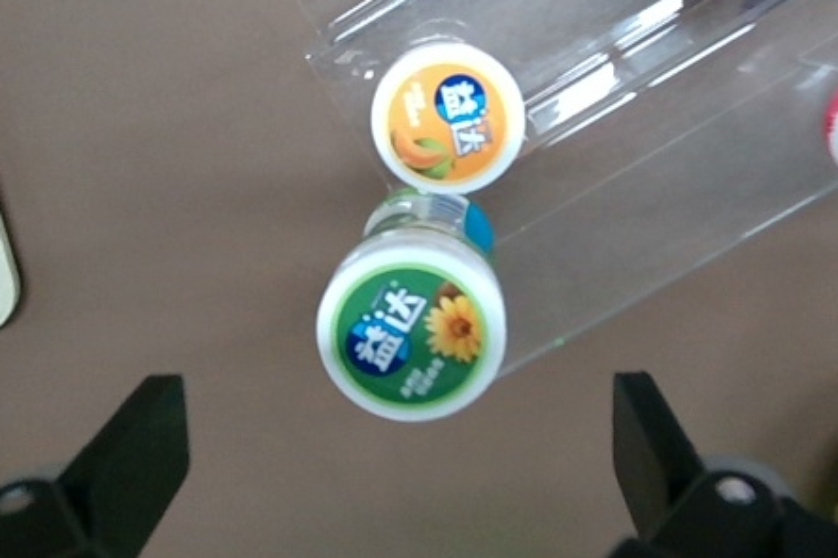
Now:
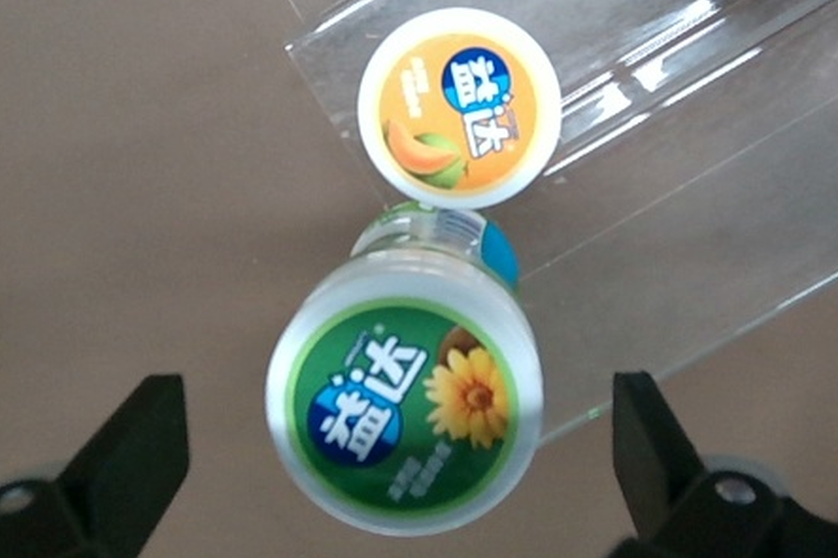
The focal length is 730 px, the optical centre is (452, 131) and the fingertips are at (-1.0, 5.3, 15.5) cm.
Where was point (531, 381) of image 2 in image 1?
[498, 317]
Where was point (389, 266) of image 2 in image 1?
[398, 242]
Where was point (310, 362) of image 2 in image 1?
[347, 306]
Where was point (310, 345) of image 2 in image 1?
[347, 295]
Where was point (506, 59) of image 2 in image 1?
[483, 83]
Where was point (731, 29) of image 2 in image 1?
[662, 47]
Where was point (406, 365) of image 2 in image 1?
[412, 307]
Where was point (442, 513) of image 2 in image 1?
[436, 405]
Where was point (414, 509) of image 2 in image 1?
[418, 403]
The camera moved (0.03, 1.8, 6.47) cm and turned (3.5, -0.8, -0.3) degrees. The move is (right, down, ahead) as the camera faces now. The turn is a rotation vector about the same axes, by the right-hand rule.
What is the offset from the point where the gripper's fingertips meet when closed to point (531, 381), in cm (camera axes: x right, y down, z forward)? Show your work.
In image 1: (498, 317)
Lens distortion: small
Corrected for the turn = (498, 317) rotated by (-3.5, 0.8, 0.3) degrees = (508, 366)
Parallax in x = 508 - 531 = -23 px
Pixels from centre = 508 - 452 = 56 px
Depth = (focal length * move right - pixels from centre * move ahead) / parallax = (730 * 0.03 - 56 * 6.47) / (-23) = (21.9 - 362.32) / (-23) = -340.42 / (-23) = 14.8 cm
Right of the camera = (x - centre x) * depth / focal length = (531 - 452) * 14.8 / 730 = 1.6 cm
Down from the camera = (y - centre y) * depth / focal length = (381 - 131) * 14.8 / 730 = 5.1 cm
Offset = (right, down, depth) - fingertips = (1.6, 5.1, 14.8) - (-1.0, 5.3, 15.5) = (2.6, -0.2, -0.7) cm
If I closed now, would that point be between the fingertips? maybe
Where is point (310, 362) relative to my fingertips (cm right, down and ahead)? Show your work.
In image 1: (347, 306)
Lens distortion: small
Corrected for the turn = (347, 306) rotated by (-3.5, 0.8, 0.3) degrees = (355, 353)
Parallax in x = 355 - 310 = 45 px
Pixels from centre = 355 - 452 = -97 px
Depth = (focal length * move right - pixels from centre * move ahead) / parallax = (730 * 0.03 - (-97) * 6.47) / 45 = (21.9 - (-627.59)) / 45 = 649.49 / 45 = 14.4 cm
Right of the camera = (x - centre x) * depth / focal length = (310 - 452) * 14.4 / 730 = -2.8 cm
Down from the camera = (y - centre y) * depth / focal length = (362 - 131) * 14.4 / 730 = 4.6 cm
Offset = (right, down, depth) - fingertips = (-2.8, 4.6, 14.4) - (-1.0, 5.3, 15.5) = (-1.8, -0.7, -1.1) cm
If I closed now, would that point be between the fingertips? yes
